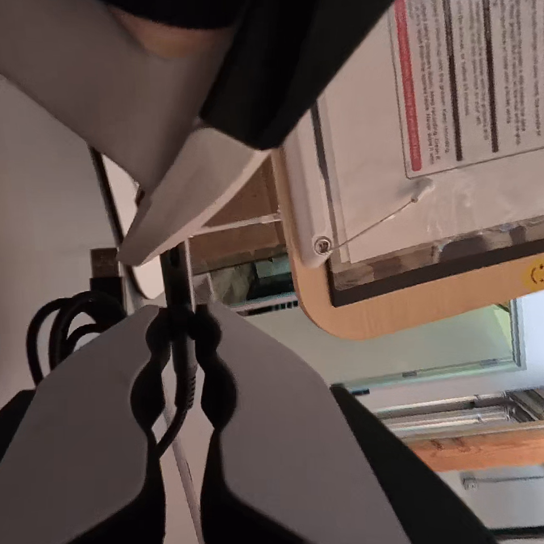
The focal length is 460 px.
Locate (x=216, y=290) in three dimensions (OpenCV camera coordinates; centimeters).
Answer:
(-56.7, 19.6, 431.7)

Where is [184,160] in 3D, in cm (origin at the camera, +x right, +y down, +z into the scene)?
(-1.8, -2.1, 9.1)

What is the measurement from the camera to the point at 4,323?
0.177 meters

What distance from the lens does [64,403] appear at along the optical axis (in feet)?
0.270

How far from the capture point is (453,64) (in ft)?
1.148

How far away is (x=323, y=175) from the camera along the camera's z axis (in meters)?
0.323

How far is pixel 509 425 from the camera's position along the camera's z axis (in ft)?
9.706

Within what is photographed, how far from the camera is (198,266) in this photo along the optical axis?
275.5cm

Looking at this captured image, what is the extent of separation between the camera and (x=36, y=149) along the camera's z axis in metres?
0.239

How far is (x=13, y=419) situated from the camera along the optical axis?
0.252 feet

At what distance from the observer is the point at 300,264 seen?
0.331 m

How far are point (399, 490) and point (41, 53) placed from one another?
0.319 ft

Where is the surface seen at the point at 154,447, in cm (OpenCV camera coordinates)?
(-2.1, 3.2, 7.6)
